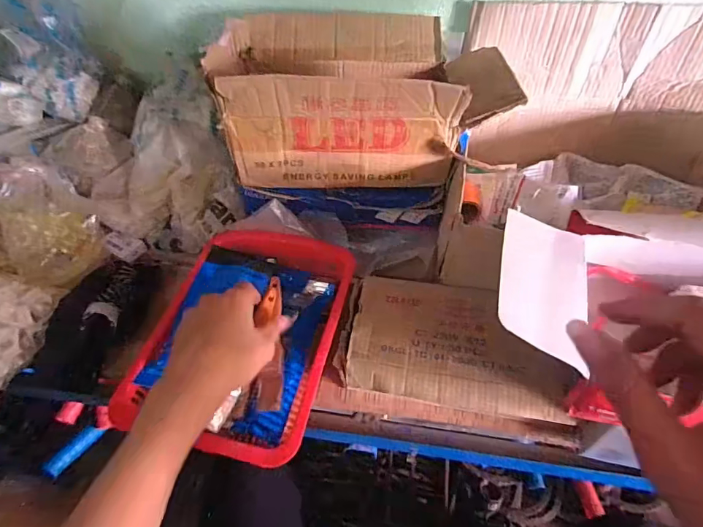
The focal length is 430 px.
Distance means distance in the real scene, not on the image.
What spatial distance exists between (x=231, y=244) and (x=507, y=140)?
0.450m

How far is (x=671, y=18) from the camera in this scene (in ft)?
1.740

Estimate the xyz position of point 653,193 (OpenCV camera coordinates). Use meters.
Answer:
(0.416, -0.097, 0.606)

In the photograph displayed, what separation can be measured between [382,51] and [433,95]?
0.485 feet

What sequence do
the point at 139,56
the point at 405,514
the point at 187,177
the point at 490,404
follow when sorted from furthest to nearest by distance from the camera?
the point at 405,514 > the point at 139,56 > the point at 187,177 > the point at 490,404

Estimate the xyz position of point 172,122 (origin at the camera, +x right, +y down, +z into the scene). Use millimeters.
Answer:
(-245, -193, 592)

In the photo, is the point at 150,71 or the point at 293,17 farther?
the point at 150,71

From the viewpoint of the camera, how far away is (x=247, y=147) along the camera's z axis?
0.523 metres

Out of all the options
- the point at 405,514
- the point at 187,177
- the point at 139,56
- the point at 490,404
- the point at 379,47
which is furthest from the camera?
the point at 405,514

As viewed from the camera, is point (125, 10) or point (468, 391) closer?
point (468, 391)

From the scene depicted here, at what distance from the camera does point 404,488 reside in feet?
2.859

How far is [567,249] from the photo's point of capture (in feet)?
1.288

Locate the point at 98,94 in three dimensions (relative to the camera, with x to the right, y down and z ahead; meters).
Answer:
(-0.401, -0.268, 0.683)

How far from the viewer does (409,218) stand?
599 millimetres

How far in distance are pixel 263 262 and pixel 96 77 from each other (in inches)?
16.43

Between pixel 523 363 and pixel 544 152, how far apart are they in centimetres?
38.9

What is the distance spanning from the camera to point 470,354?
464mm

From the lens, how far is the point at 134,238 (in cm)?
65.1

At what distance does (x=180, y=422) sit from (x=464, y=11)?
1.921 ft

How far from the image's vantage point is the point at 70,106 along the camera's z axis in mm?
659

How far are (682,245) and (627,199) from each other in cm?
19.4

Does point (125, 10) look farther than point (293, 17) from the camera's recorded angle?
Yes

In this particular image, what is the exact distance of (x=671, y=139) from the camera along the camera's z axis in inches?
24.14
